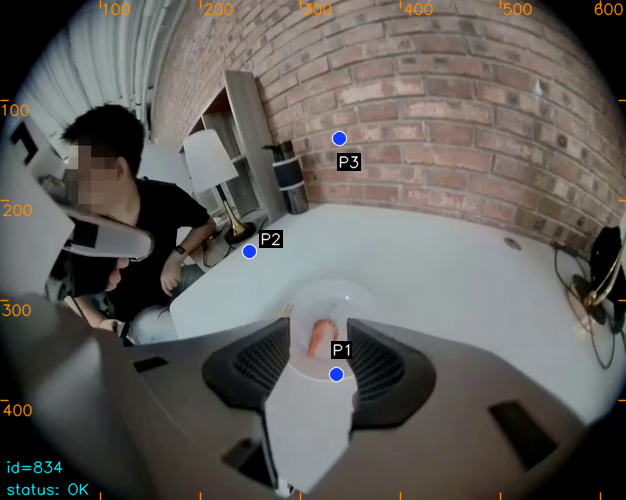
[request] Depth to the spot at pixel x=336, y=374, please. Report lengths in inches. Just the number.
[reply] 5.4
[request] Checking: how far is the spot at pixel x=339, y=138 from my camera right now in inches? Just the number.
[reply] 15.5
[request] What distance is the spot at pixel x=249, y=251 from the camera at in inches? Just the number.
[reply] 15.4
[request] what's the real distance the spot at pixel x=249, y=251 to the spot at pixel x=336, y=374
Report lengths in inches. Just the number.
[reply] 14.1
